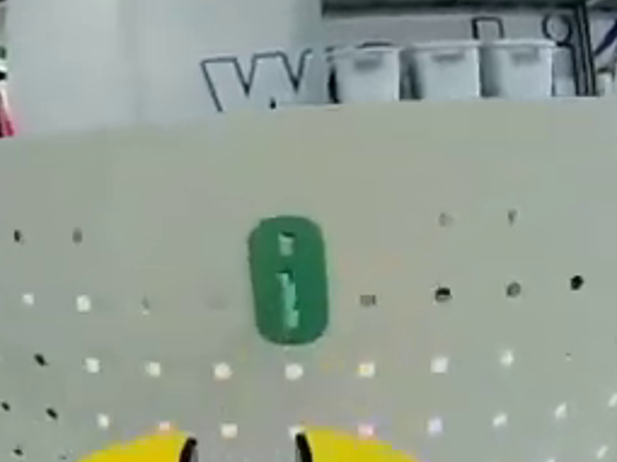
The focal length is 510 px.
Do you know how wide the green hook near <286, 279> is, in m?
0.025 meters

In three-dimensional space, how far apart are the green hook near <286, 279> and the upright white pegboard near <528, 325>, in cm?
About 8.9 centimeters apart.

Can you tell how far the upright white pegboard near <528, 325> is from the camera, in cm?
Around 15.7 centimeters.

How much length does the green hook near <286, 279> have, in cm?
Around 4.5 centimeters, longest side.

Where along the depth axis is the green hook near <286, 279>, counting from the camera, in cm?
Approximately 17.0 centimeters.

